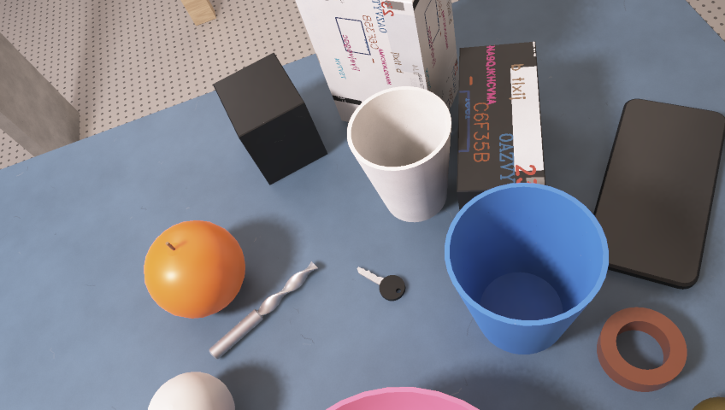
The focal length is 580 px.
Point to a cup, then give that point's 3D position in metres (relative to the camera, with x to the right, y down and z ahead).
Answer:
(526, 263), at (0.119, 0.043, 0.419)

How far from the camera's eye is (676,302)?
399 millimetres

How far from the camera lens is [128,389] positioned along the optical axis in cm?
45.3

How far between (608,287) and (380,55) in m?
0.240

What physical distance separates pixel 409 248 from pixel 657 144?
213mm

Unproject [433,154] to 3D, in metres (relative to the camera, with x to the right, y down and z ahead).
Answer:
(0.048, -0.035, 0.390)

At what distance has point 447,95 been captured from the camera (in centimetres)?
50.7

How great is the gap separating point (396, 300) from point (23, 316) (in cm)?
33.5

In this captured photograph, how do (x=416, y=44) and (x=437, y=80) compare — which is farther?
(x=437, y=80)

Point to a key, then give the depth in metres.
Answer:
(386, 284), 0.448 metres

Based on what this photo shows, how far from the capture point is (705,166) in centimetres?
43.6

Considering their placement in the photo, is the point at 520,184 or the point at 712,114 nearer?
the point at 520,184

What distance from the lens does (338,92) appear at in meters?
0.507

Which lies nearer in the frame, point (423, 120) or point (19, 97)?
point (423, 120)

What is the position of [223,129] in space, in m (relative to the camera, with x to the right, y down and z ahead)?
(-0.139, -0.076, 0.574)

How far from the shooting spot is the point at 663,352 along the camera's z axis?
38.4cm

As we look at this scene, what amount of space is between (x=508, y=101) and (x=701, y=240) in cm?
16.9

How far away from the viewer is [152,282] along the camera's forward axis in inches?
16.78

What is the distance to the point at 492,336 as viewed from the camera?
0.377 m
